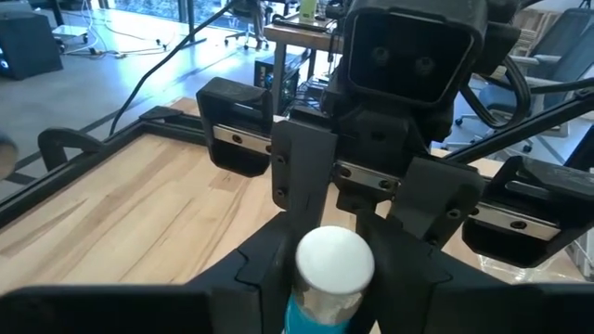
| fingertip-to-small teal bottle distance | 2.6 cm |
